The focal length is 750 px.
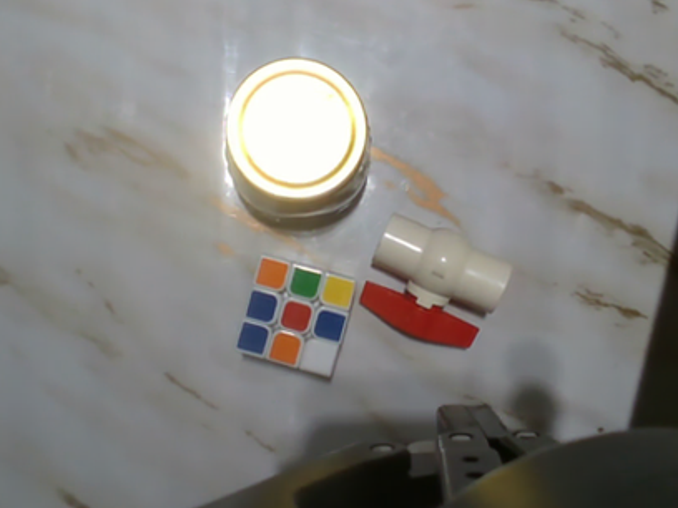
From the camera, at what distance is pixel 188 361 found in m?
0.456

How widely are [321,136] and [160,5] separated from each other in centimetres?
16.1

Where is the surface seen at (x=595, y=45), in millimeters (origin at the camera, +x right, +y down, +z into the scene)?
(159, -129, 467)

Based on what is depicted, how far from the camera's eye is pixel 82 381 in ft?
1.488

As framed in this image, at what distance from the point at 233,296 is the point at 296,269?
0.227ft

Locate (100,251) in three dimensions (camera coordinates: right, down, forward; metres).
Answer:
(-0.144, -0.002, 0.455)

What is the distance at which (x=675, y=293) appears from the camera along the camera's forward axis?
0.467 meters

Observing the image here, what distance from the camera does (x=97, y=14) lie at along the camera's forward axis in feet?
1.501

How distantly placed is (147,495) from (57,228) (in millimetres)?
170

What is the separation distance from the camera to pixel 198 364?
1.496 ft

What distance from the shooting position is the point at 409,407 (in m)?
0.460

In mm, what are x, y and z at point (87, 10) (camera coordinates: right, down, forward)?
(-153, -148, 457)

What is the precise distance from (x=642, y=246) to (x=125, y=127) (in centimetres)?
32.6

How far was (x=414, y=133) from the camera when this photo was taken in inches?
18.23

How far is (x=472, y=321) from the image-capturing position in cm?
46.2

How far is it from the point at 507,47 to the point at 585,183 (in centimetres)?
9.7

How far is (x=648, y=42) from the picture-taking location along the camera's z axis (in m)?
0.469

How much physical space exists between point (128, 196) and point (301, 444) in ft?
0.602
